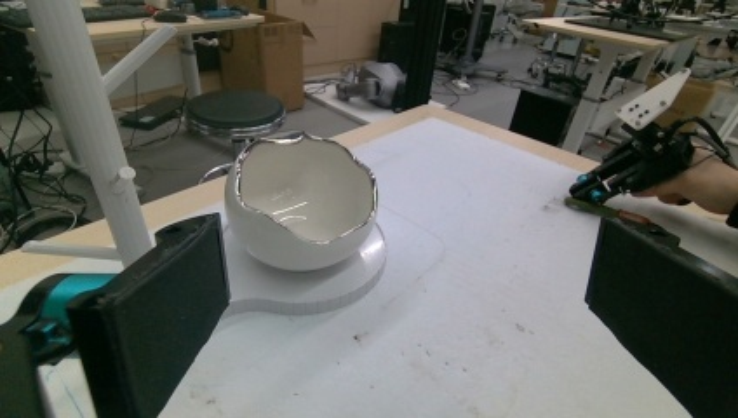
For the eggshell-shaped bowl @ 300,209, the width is 5 inches.
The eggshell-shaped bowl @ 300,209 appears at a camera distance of 15 inches.
